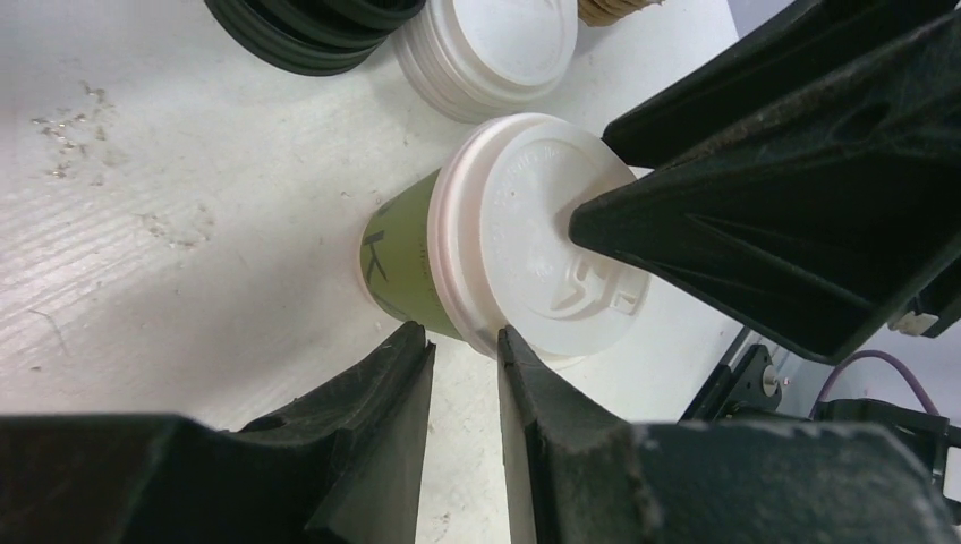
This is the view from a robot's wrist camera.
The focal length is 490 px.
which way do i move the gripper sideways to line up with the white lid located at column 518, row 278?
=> right
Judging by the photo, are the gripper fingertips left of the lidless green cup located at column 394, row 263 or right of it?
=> right
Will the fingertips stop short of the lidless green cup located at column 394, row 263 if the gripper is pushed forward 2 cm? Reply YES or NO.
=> YES
